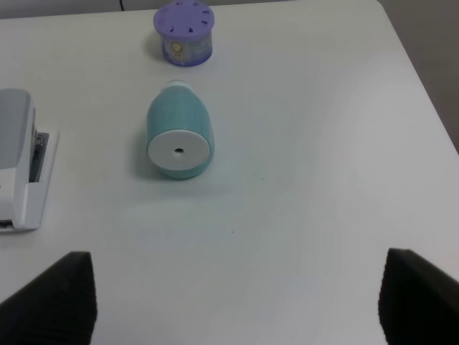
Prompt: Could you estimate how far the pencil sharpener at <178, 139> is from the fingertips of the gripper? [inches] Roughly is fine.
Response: About 11 inches.

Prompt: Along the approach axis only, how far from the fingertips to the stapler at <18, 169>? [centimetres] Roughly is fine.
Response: I'd say 27 centimetres.

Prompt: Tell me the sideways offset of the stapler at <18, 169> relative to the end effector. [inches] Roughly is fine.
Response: Roughly 8 inches to the left for the stapler at <18, 169>.

